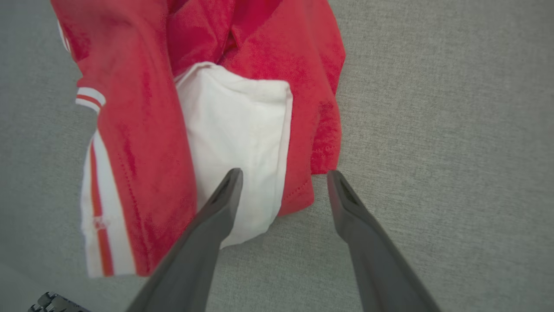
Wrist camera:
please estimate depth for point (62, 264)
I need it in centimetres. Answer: Along the camera's viewing axis, point (62, 264) is 18 cm out.
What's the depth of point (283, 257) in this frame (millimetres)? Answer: Looking through the camera, point (283, 257) is about 148 mm away.
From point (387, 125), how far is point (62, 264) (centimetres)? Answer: The 3D distance between point (387, 125) and point (62, 264) comes to 29 cm.
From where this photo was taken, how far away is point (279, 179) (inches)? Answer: Seen from the camera, point (279, 179) lies at a depth of 5 in.
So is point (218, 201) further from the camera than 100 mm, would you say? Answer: No
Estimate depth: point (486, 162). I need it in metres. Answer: In camera coordinates, point (486, 162) has a depth of 0.14 m.
